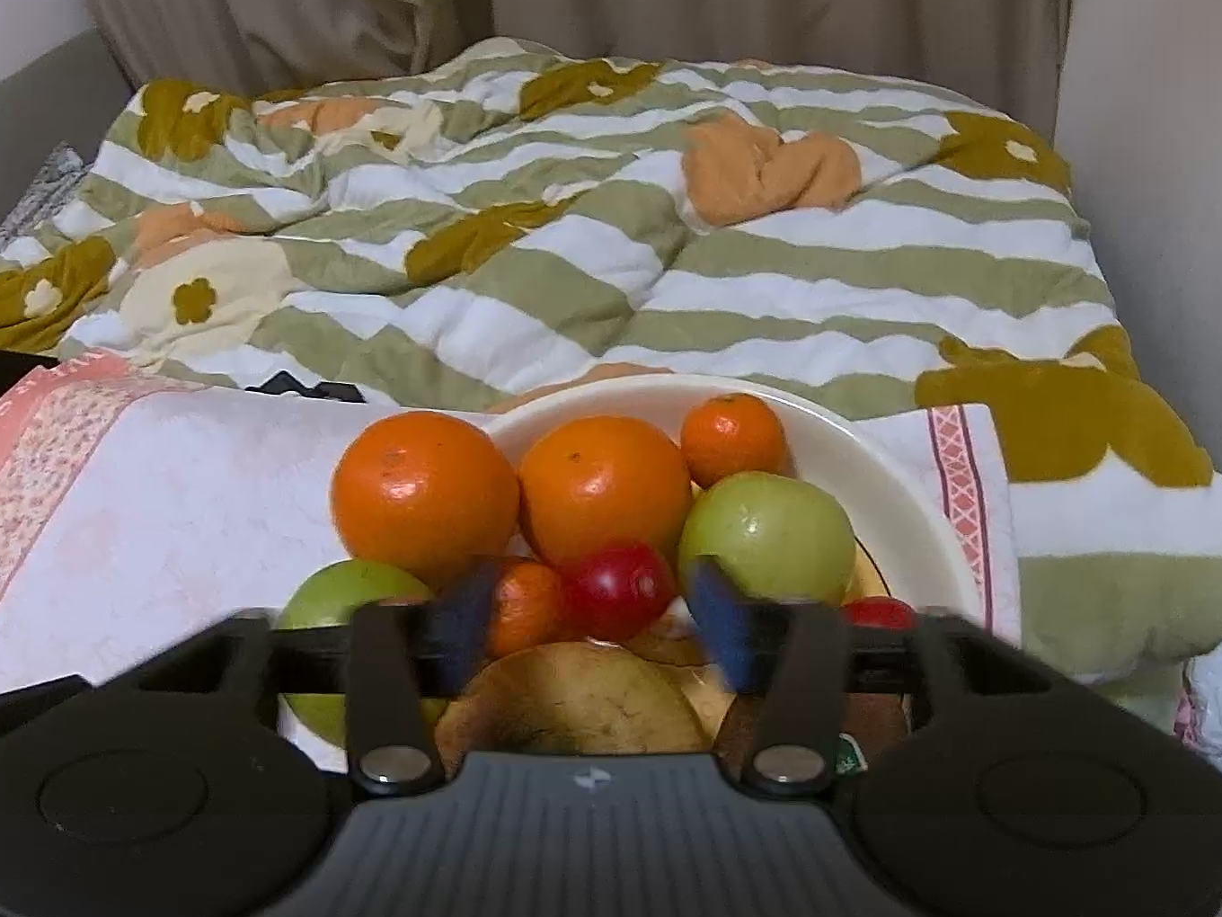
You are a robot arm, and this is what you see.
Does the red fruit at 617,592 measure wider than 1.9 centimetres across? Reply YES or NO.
YES
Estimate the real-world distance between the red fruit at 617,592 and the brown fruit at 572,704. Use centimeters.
about 5.3 centimetres
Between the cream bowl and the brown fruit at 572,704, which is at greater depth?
the cream bowl
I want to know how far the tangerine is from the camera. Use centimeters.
about 22.1 centimetres
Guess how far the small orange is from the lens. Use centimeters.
about 19.7 centimetres
